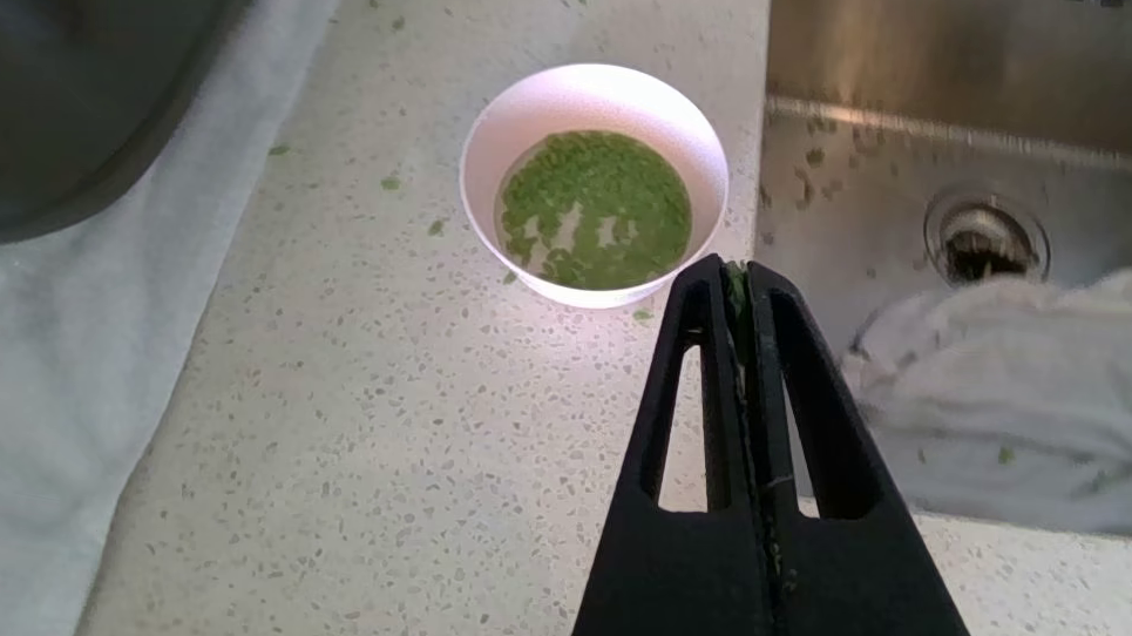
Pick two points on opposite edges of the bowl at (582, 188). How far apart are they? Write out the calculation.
Actual span ≈ 11.8 cm
Endpoints: (496, 257), (691, 103)
Span in the image = sqrt((691 - 496)^2 + (257 - 103)^2) = 248 px
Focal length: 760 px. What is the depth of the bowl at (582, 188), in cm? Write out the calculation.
Depth = focal length * actual span / span in the image = 760 * 11.8 / 248 = 36.2 cm
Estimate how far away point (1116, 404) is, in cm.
62.4
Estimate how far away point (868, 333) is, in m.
0.612
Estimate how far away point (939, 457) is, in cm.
58.2
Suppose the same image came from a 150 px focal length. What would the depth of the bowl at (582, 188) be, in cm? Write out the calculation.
Depth = focal length * actual span / span in the image = 150 * 11.8 / 248 = 7.1 cm
